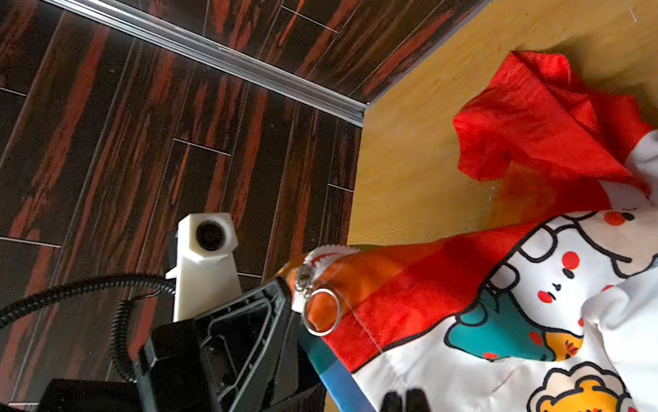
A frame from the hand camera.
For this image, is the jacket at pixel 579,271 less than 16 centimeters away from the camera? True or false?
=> False.
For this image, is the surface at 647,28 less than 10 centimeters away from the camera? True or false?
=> False.
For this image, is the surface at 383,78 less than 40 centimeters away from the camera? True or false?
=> False.
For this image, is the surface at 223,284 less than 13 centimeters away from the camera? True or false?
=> False.
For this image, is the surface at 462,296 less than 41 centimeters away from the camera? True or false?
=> True.
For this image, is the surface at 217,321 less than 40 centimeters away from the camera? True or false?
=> True.
